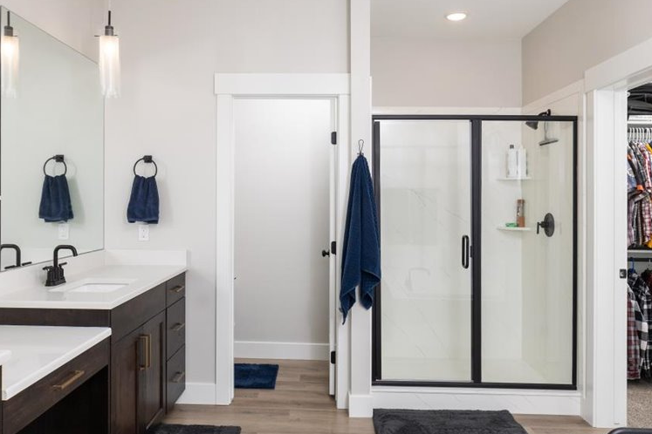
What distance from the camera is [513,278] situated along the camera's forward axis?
12.9ft

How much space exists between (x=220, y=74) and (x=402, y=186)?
1.35 m

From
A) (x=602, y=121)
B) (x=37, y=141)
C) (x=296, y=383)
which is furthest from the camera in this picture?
(x=296, y=383)

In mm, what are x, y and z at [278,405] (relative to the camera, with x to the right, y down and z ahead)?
(-309, 1239, 3857)

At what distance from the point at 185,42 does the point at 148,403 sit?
7.32 feet

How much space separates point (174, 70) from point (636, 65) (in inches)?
104

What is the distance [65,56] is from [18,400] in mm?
2168

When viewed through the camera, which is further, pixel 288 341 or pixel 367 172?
pixel 288 341

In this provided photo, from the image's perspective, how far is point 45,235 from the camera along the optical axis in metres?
3.01

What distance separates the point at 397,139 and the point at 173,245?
1583 millimetres

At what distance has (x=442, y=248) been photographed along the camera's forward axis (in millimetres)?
3899

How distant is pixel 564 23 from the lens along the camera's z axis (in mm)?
3990

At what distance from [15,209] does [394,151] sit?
2191 millimetres

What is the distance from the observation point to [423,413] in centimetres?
365

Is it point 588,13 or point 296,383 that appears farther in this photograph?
point 296,383

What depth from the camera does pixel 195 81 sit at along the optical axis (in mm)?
3863

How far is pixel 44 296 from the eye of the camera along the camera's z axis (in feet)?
8.66

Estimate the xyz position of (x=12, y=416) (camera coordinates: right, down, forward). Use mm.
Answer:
(-893, 569, 1675)

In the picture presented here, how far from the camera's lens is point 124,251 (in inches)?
151

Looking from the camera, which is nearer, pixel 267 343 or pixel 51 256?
pixel 51 256

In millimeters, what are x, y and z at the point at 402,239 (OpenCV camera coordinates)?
(498, 149, 3903)

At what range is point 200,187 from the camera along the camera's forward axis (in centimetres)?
385

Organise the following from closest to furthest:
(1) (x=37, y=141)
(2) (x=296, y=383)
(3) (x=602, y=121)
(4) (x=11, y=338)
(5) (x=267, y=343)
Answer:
1. (4) (x=11, y=338)
2. (1) (x=37, y=141)
3. (3) (x=602, y=121)
4. (2) (x=296, y=383)
5. (5) (x=267, y=343)
